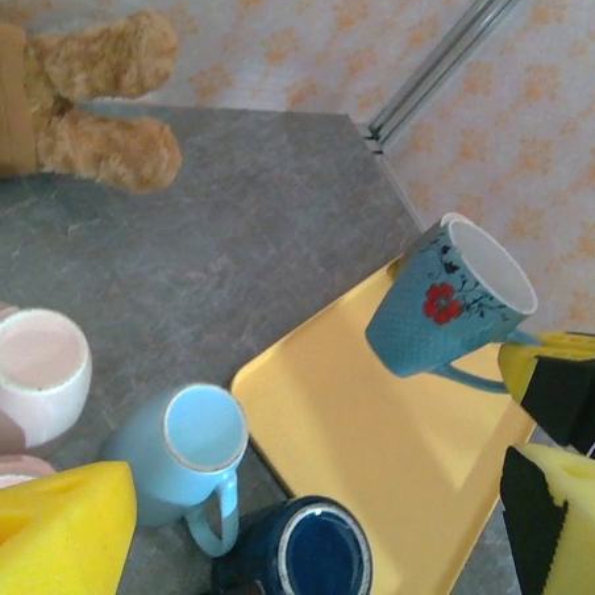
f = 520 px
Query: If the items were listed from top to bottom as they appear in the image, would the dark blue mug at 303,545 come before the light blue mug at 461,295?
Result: no
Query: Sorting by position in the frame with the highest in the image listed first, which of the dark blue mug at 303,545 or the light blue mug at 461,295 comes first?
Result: the light blue mug
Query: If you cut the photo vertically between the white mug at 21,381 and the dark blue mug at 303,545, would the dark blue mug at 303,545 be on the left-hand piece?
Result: no
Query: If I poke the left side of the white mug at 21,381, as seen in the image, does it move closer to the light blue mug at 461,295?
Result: yes
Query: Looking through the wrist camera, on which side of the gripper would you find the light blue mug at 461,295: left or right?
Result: right
